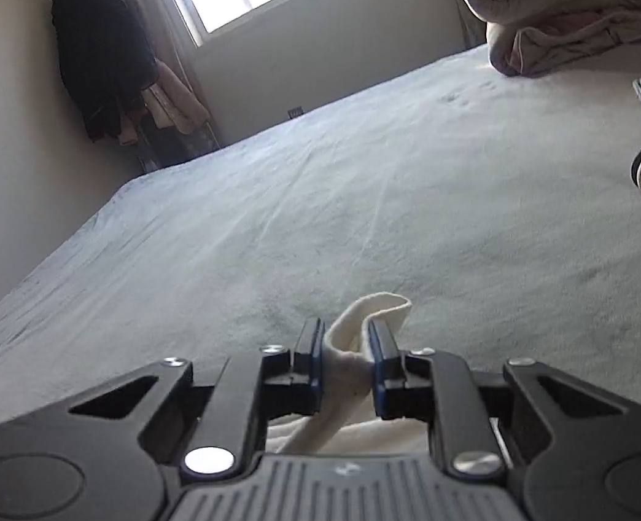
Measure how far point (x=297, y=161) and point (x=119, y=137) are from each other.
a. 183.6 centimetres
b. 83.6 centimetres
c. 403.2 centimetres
a. 183.6 centimetres
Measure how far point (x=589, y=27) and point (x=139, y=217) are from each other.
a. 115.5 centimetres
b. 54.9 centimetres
a. 115.5 centimetres
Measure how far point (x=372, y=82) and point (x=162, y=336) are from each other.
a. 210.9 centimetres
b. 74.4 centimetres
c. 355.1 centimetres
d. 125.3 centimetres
a. 210.9 centimetres
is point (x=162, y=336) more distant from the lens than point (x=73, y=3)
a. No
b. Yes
a. No
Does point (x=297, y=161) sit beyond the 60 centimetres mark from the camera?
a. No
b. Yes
b. Yes
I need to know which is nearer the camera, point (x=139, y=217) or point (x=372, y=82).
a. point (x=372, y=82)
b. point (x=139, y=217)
b. point (x=139, y=217)
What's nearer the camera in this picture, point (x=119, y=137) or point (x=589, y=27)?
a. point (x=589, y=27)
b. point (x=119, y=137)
a. point (x=589, y=27)
